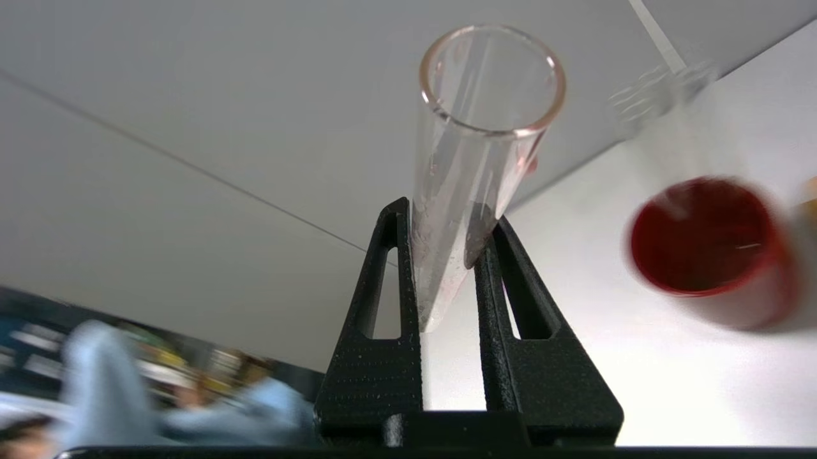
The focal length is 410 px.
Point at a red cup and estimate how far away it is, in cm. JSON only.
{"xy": [710, 252], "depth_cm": 29.4}
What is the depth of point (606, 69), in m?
0.377
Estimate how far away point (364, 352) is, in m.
0.080
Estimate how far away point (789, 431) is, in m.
0.249
